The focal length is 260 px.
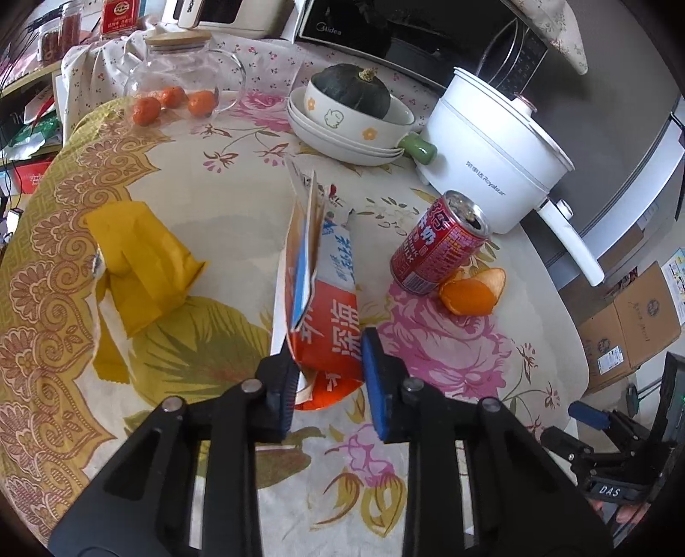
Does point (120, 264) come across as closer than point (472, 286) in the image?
Yes

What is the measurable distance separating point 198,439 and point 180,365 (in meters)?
0.084

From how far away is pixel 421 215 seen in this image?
30.3 cm

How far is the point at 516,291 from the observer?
0.292 m

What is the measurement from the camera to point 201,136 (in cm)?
26.1

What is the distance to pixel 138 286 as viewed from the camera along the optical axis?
127mm

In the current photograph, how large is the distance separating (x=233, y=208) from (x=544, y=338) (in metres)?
0.406

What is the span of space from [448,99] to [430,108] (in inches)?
7.39

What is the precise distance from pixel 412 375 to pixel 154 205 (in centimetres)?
25.5

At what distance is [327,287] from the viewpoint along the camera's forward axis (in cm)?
13.4

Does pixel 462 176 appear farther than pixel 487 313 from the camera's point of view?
Yes

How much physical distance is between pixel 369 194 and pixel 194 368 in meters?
0.245

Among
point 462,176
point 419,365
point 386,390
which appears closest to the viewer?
point 386,390

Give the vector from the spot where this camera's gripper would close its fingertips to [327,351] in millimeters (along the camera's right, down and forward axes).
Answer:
(-1, 0, -24)

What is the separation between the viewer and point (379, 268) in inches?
9.11

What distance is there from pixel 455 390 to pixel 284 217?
21.0 centimetres

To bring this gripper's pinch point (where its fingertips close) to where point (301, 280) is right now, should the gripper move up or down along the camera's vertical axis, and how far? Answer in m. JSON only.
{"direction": "up", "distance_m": 0.030}

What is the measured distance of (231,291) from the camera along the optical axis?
174 mm

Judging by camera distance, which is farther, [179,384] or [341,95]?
[341,95]

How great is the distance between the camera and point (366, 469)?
13.2 cm

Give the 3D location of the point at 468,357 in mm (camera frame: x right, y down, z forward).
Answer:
(125, 79, 206)

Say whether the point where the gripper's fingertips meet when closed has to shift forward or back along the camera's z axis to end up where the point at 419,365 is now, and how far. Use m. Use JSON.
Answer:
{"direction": "forward", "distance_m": 0.058}

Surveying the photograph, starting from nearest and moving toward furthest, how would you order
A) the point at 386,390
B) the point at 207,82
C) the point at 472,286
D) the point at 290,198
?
1. the point at 386,390
2. the point at 472,286
3. the point at 290,198
4. the point at 207,82

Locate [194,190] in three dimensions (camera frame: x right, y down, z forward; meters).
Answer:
(-0.125, -0.072, 0.211)

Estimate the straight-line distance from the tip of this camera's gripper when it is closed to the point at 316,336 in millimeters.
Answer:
24

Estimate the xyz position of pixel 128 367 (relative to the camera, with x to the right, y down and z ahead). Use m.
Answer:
(-0.124, 0.060, 0.118)

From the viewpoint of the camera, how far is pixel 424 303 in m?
0.225
